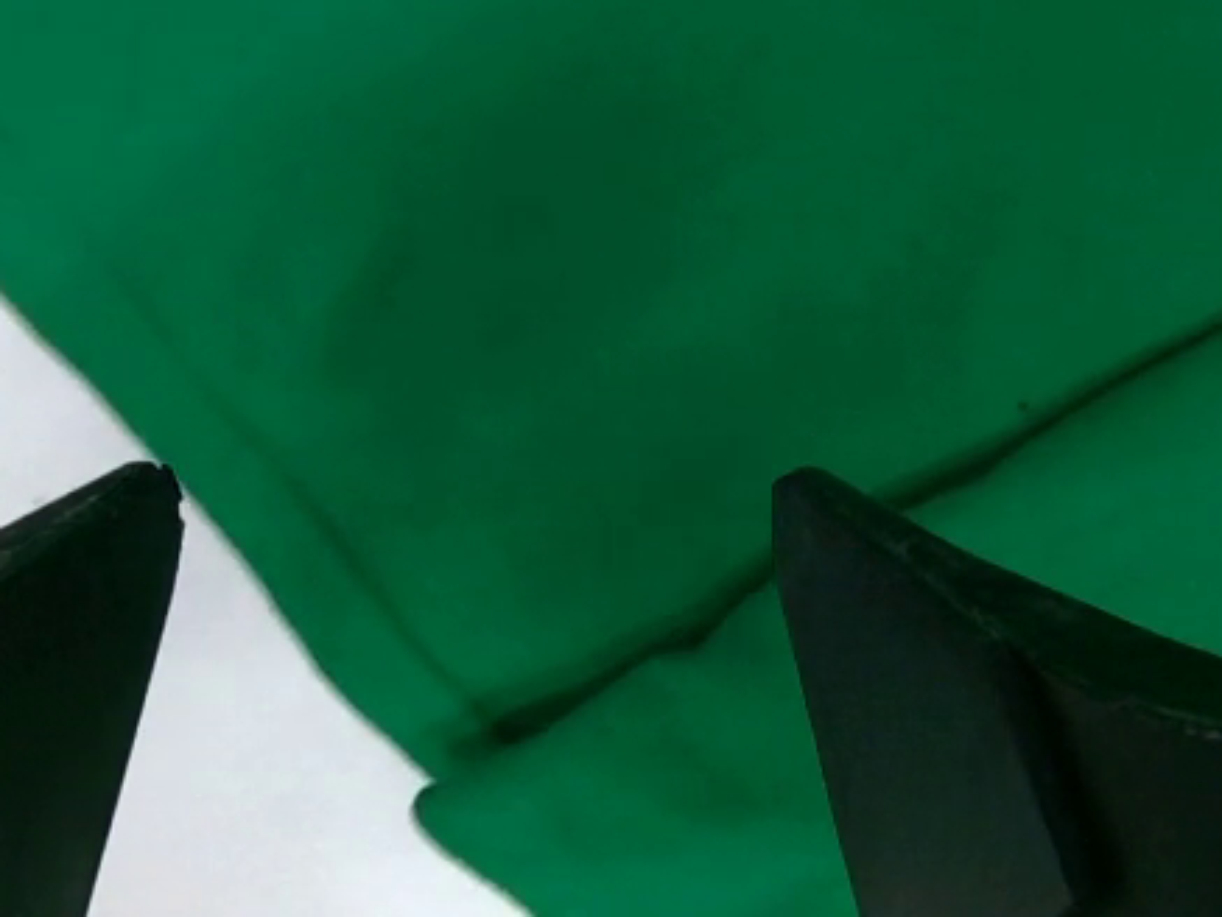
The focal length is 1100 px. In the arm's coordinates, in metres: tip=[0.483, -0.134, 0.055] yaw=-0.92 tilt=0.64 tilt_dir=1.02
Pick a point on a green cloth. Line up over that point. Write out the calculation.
Green cloth: pixel (532, 110)
Spot straight below the gripper: (527, 401)
Offset right in the image ≈ 0.002 m
Offset up in the image ≈ 0.047 m
Image right, in the arm's axes = (cos(yaw), sin(yaw)) = (cos(-0.92), sin(-0.92)) = (0.606, -0.796)
Image up, in the arm's axes = (-sin(yaw), cos(yaw)) = (0.796, 0.606)
Move = offset right × image right + offset up × image up = 0.002 × (0.606, -0.796) + 0.047 × (0.796, 0.606) = (0.039, 0.027) m
New position = tip + move = (0.483, -0.134) + (0.039, 0.027) = (0.522, -0.107) m
Length of the move = √(0.039² + 0.027²) = 0.047 m
Lined up to begin with (within 0.02 m)? 0.047 ≥ 0.02, so no
